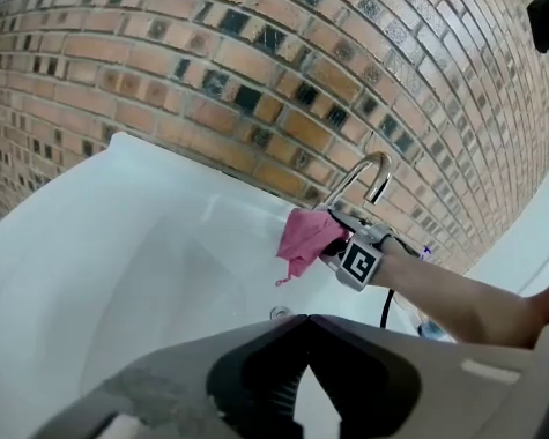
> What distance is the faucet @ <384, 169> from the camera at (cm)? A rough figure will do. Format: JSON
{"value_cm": 22}
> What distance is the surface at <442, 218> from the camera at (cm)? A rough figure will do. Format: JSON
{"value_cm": 51}
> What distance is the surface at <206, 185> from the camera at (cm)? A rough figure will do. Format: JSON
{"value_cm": 38}
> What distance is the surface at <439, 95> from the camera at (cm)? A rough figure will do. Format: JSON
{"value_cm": 27}
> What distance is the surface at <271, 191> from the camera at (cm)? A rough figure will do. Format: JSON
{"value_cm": 45}
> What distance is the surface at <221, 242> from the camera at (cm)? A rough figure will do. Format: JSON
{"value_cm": 33}
